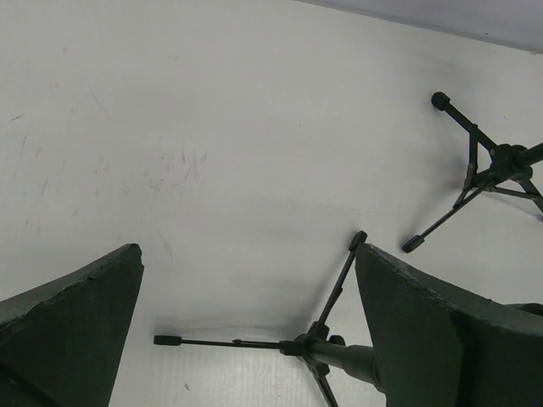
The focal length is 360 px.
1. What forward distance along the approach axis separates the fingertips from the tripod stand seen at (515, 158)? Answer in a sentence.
In the gripper's forward direction, the gap from the tips to the tripod stand seen at (515, 158) measures 165 millimeters.
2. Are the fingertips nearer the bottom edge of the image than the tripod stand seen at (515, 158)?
Yes.
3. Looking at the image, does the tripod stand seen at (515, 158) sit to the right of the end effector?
yes
